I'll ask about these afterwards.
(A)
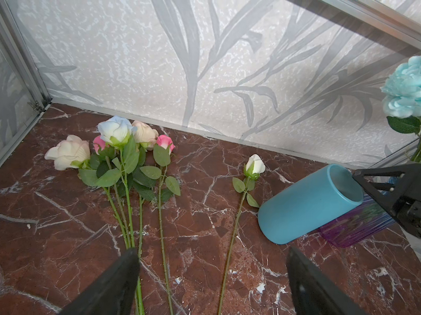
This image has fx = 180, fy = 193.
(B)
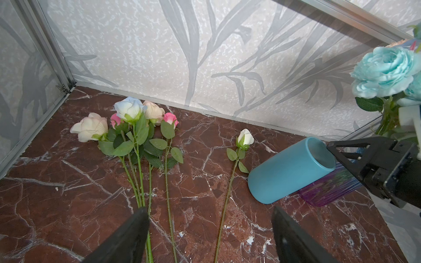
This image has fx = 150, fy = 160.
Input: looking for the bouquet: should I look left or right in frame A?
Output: right
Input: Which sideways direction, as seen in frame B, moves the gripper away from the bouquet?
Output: left
